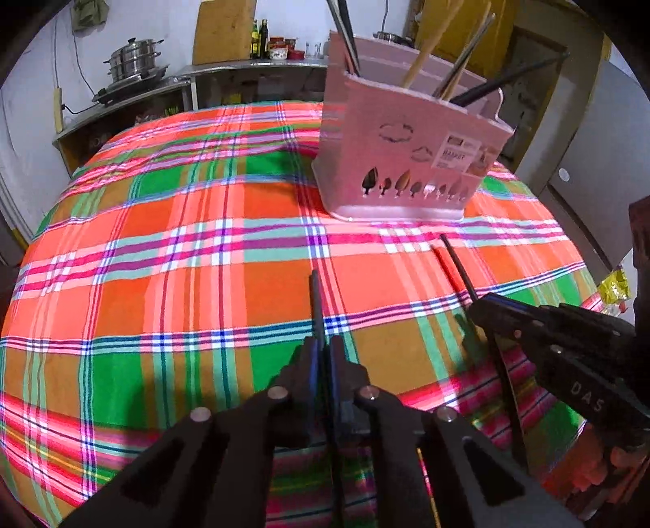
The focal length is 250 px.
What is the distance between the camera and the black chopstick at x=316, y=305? 14.2 cm
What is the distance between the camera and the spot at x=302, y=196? 19.7 cm
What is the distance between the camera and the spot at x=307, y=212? 18.8 cm
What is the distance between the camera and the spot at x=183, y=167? 20.5 cm
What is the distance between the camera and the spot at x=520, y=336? 10.3 cm
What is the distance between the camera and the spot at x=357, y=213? 19.1 cm
